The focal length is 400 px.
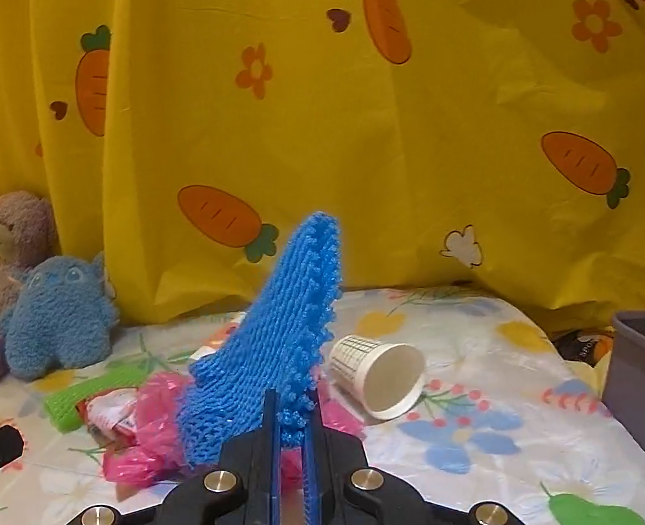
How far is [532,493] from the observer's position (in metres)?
0.22

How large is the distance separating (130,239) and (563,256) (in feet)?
2.08

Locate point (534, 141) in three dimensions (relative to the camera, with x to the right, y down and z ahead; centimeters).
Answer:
(31.4, -18.5, 51.3)

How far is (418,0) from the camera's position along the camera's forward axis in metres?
0.46

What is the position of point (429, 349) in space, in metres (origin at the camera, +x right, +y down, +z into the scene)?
(0.118, 0.092, 0.418)

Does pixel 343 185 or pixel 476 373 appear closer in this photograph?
pixel 476 373

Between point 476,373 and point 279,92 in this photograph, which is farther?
point 279,92

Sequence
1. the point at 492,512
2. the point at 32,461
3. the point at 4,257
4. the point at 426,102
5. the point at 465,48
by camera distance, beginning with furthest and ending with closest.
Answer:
the point at 4,257 → the point at 465,48 → the point at 426,102 → the point at 32,461 → the point at 492,512

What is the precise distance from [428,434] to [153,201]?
0.45m

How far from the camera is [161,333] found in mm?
541

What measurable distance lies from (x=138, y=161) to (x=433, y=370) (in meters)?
0.44

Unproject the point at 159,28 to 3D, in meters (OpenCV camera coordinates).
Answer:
(-0.231, -0.359, 0.489)

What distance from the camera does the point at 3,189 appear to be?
1.926ft

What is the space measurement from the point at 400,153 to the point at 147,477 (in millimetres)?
422

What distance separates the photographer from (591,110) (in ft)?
1.53

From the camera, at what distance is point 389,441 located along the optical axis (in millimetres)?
298

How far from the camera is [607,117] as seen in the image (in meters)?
0.46

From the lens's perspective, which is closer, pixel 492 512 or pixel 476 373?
pixel 492 512

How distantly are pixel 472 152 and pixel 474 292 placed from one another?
7.68 inches

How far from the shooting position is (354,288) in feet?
1.91

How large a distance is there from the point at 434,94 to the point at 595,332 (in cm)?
44.7

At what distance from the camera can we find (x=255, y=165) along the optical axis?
1.862ft

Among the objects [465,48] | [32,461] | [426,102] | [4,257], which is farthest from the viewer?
[4,257]
